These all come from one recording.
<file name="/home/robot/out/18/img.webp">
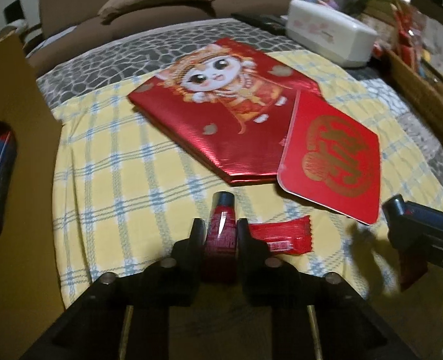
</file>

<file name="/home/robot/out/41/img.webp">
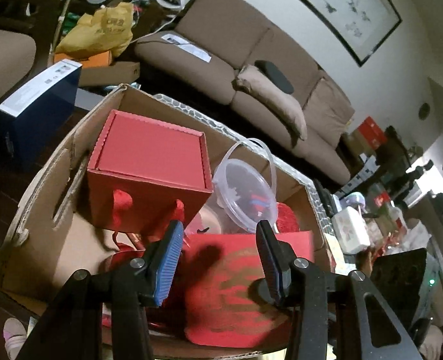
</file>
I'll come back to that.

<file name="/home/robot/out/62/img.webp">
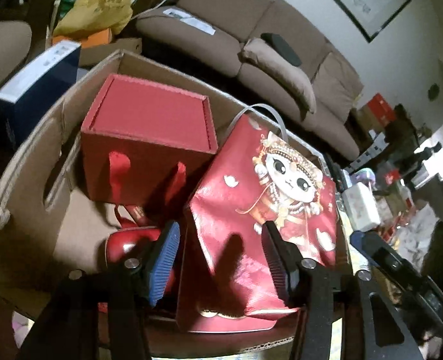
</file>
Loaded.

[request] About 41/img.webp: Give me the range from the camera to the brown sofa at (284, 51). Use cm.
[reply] About 129.9 cm.
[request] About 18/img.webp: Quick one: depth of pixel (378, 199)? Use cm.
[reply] About 13.0 cm.
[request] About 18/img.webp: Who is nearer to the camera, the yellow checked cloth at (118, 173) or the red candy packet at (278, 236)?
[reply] The red candy packet.
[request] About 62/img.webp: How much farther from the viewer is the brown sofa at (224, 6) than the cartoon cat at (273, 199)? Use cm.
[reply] About 82.1 cm.
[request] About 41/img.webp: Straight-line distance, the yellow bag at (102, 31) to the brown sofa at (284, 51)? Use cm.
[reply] About 133.0 cm.
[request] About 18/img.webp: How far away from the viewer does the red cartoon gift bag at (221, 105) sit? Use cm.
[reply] About 16.2 cm.
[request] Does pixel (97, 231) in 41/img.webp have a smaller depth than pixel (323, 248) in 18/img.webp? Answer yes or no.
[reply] No.
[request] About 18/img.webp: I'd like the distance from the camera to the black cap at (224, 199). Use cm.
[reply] About 12.4 cm.
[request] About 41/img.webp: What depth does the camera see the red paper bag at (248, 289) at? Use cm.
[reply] About 12.9 cm.
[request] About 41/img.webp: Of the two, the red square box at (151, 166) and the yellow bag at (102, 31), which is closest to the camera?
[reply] The red square box.
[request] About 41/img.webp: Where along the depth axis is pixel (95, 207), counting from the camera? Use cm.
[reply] About 17.9 cm.
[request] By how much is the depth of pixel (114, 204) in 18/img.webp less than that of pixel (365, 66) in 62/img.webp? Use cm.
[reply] 130.2 cm.
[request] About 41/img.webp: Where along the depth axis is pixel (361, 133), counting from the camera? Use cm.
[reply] About 195.2 cm.
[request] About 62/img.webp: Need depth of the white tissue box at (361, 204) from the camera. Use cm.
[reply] About 56.2 cm.
